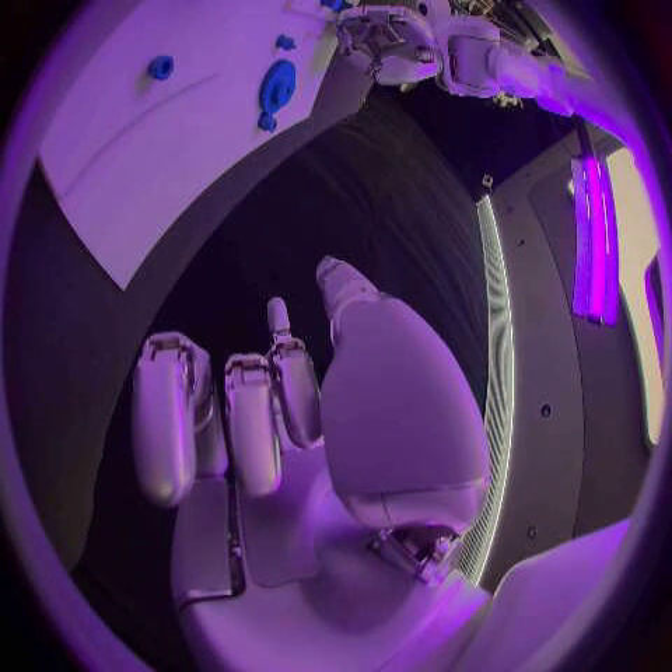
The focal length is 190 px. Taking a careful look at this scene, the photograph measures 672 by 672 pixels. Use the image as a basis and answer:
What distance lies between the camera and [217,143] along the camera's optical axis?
14.1 cm

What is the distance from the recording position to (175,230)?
15.9cm

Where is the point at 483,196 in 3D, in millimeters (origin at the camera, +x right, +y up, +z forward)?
(2177, 1591, 1907)

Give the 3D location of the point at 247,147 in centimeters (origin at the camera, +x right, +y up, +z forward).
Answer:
(-11.6, 20.4, 19.3)

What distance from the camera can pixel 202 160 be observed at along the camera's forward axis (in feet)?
0.447

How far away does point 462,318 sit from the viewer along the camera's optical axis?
1.203 meters

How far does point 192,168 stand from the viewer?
13.1cm

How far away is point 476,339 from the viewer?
1.327m

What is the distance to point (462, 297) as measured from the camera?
1242 mm

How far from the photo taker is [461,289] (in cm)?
124.4

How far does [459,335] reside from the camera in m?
1.150

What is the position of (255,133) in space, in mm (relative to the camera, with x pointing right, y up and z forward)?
(-104, 219, 187)
